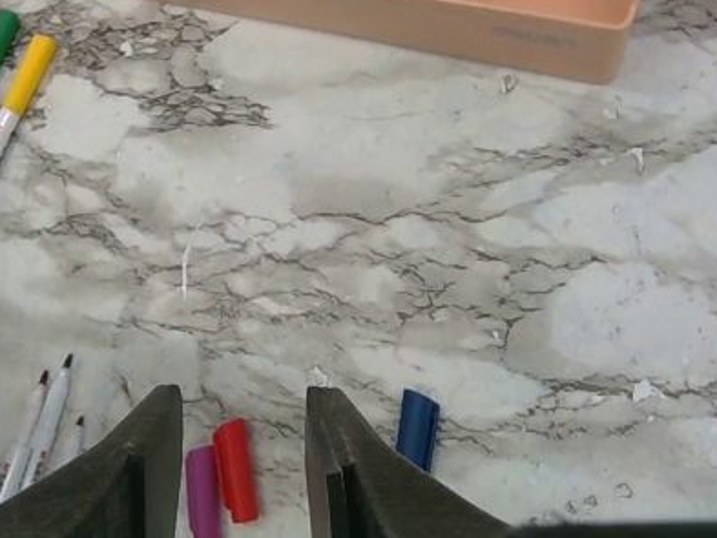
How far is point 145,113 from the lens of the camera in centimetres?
34.1

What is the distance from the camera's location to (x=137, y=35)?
1.154 ft

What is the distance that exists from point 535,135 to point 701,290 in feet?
0.281

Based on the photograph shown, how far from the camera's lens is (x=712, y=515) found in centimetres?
25.9

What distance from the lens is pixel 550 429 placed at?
0.275m

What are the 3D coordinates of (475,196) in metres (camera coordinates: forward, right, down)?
(0.301, 0.046, -0.029)

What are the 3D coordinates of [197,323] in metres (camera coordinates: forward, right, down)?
(0.312, -0.071, 0.024)

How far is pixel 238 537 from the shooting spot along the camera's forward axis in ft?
0.945

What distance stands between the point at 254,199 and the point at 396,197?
6.3 centimetres

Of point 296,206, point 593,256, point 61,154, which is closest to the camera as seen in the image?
point 593,256

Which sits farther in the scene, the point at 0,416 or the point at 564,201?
the point at 0,416

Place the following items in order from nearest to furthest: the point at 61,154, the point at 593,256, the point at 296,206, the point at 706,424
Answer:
the point at 706,424, the point at 593,256, the point at 296,206, the point at 61,154

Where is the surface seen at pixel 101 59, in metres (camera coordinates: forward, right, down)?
(0.354, -0.129, -0.105)

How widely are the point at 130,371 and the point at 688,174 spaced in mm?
242

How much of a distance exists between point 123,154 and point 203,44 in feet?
0.212

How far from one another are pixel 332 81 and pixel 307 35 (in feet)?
0.088

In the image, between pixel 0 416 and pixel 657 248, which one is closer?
pixel 657 248

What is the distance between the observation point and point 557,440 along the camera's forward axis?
0.899 ft

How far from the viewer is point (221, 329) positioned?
12.19 inches

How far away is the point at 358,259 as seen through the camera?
0.998ft

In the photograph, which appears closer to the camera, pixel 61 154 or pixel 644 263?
pixel 644 263

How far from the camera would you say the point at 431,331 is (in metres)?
0.292

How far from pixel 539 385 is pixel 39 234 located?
0.241 metres
